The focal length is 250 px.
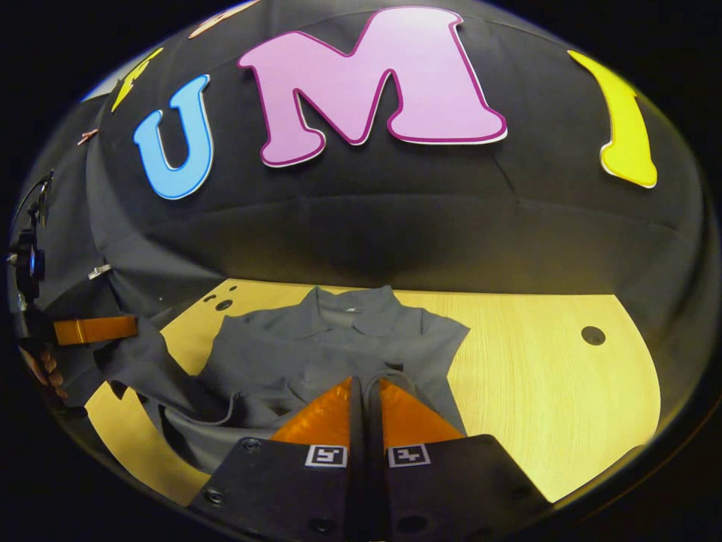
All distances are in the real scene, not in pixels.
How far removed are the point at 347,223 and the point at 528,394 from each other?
15.87 inches

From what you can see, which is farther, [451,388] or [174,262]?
[174,262]

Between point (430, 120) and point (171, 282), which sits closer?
point (430, 120)

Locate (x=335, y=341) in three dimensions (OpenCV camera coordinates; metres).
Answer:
(-0.042, 0.132, 0.381)

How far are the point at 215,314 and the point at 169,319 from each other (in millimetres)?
402

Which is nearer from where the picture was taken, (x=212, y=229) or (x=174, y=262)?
(x=212, y=229)

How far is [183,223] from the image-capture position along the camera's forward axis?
510 millimetres

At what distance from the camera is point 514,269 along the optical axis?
0.37m

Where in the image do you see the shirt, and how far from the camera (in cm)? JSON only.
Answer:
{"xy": [327, 346], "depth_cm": 36.7}

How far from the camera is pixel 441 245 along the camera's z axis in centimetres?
37.9

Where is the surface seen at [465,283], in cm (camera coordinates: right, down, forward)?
(20.0, 2.6, 43.3)

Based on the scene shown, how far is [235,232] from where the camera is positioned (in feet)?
1.61

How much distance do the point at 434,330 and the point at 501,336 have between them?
11.6 cm

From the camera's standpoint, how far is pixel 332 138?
28.5 centimetres

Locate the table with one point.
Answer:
(553, 391)

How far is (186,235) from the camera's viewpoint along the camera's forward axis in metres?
0.56

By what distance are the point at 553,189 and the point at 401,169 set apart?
22.6cm

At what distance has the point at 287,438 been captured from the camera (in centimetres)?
7.1

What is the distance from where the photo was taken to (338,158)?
1.006 feet
